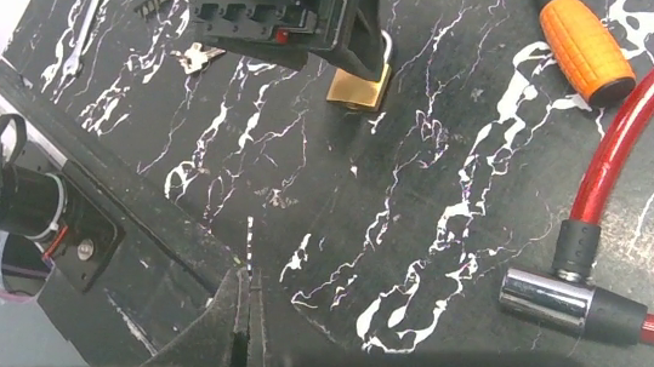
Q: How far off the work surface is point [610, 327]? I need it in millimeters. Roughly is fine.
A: Its height is 21 millimeters.
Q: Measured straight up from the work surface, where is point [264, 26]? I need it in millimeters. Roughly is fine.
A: It's 124 millimeters up.
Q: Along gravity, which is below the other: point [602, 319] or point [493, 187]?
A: Point [493, 187] is lower.
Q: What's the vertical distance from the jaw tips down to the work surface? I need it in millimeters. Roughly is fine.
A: I'd estimate 191 millimeters.
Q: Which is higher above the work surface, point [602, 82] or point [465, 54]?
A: It's point [602, 82].
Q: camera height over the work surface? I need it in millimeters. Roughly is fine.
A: It's 312 millimeters up.
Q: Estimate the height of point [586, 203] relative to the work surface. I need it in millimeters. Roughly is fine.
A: It's 16 millimeters up.
